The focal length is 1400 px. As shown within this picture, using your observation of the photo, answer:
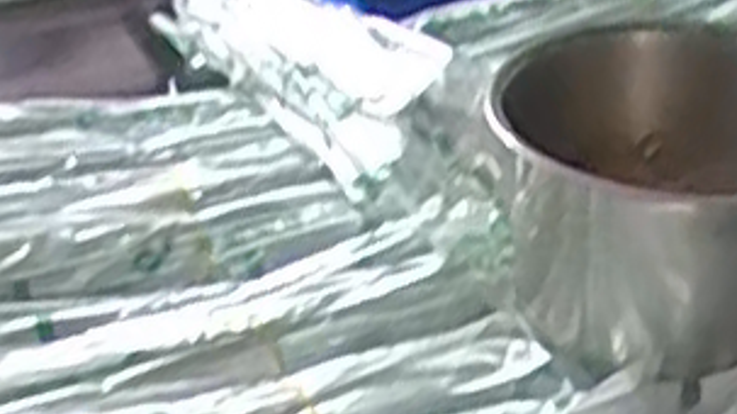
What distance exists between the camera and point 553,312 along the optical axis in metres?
0.473

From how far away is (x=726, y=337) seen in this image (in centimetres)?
44.7

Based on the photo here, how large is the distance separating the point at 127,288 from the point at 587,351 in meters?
0.185

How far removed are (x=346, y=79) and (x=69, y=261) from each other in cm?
14.4

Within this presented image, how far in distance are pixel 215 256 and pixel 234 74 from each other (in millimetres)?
148

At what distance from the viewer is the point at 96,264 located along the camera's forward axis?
1.825ft

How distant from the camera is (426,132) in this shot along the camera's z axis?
0.548 m

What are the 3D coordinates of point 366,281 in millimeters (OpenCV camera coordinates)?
(-1, 27, 502)

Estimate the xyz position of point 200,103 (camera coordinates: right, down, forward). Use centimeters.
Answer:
(-8.3, -5.1, 69.4)

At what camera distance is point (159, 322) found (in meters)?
0.494

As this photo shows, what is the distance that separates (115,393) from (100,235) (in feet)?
0.392

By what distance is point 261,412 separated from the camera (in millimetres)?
449

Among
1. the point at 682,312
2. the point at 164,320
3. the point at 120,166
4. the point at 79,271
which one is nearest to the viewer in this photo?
the point at 682,312

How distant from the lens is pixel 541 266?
47.2 cm

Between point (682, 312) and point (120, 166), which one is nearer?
point (682, 312)

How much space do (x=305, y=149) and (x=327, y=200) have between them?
1.17 inches

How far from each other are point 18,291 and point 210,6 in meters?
0.231

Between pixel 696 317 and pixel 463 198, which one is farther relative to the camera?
pixel 463 198

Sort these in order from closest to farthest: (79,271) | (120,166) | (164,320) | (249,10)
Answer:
(164,320), (79,271), (120,166), (249,10)

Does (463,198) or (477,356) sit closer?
(477,356)

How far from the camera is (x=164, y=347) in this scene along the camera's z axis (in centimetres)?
47.8

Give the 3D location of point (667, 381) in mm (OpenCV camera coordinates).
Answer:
(95, 55, 442)

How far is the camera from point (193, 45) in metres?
0.760
